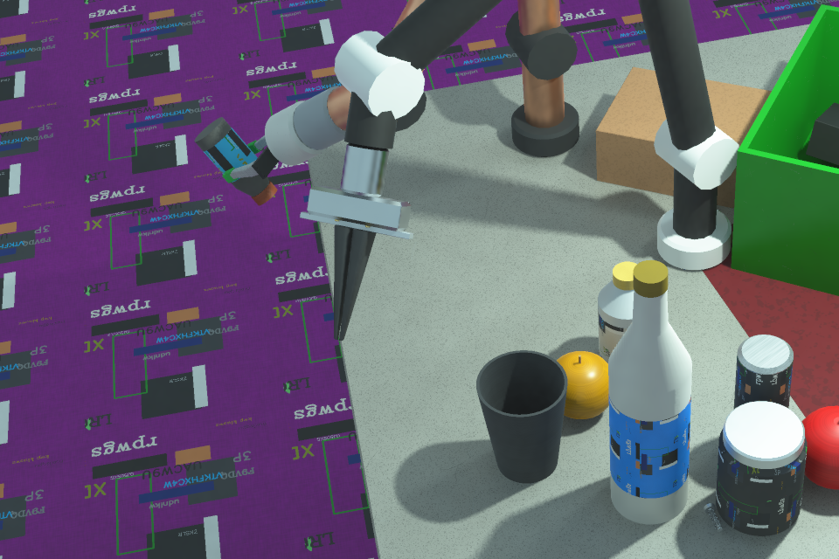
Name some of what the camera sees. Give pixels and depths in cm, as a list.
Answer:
- bottle (235, 157): 182.2 cm

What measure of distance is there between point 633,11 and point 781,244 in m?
1.880

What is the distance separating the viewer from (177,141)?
3.311 m

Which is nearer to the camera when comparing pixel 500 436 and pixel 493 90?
pixel 500 436

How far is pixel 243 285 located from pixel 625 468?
157.8 cm

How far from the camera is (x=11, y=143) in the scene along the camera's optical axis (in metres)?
3.364

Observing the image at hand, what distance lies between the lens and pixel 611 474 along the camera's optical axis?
151.8 centimetres

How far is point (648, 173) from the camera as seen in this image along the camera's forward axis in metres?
1.870

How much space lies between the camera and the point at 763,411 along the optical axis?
1.462 metres

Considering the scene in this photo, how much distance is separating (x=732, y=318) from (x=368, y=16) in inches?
80.52

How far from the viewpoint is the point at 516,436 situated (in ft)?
4.959

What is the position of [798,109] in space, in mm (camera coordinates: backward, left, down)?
(-1842, -449, -201)

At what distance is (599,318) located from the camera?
1.639m

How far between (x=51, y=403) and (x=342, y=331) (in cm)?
134.1

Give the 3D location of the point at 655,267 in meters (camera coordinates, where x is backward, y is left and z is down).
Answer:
(-1.348, -0.204, -0.010)

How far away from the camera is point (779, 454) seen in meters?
1.423

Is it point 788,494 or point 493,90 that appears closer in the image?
point 788,494

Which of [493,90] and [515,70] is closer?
[493,90]
